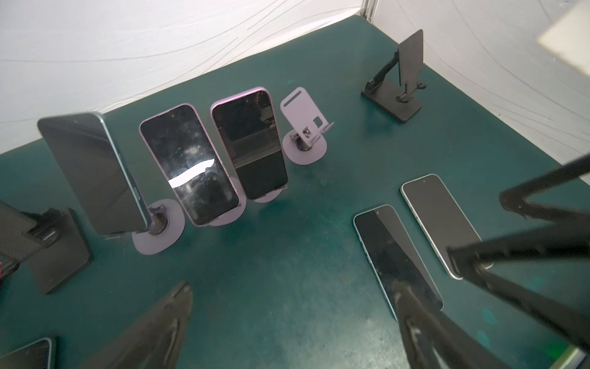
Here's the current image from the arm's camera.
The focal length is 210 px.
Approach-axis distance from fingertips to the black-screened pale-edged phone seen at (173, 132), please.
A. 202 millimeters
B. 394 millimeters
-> A
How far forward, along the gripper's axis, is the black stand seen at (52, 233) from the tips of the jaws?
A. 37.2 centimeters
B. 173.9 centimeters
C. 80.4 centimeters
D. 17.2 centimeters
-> D
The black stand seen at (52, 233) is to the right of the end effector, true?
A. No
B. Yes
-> A
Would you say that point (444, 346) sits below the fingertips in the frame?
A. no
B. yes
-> B
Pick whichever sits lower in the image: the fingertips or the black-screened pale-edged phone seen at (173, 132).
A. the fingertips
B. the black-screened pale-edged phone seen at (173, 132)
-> A
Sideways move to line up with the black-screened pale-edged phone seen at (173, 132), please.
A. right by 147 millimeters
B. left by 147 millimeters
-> B
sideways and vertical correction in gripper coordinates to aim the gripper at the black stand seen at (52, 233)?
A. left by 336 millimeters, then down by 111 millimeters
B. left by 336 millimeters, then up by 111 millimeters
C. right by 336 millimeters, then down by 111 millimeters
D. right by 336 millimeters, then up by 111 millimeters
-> A
